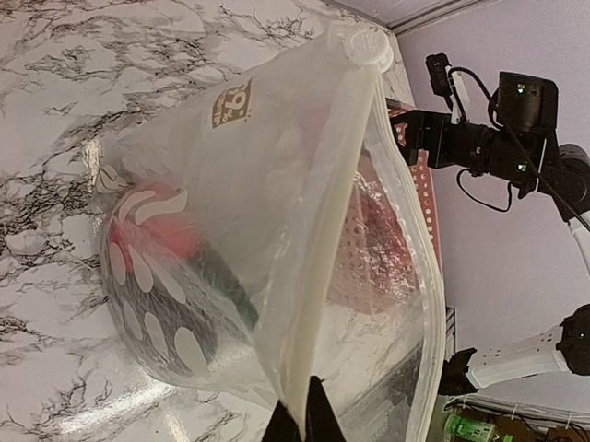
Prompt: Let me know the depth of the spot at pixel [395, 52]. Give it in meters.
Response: It's roughly 0.623 m from the lens.

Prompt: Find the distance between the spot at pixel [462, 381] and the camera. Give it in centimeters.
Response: About 47.3 cm.

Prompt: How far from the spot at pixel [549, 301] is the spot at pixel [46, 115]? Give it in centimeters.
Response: They're about 89.6 cm apart.

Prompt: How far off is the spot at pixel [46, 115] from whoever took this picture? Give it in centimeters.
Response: 21.3 cm.

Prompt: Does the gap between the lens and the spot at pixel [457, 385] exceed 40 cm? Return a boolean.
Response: True

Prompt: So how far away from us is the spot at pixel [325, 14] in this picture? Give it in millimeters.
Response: That's 468 mm.

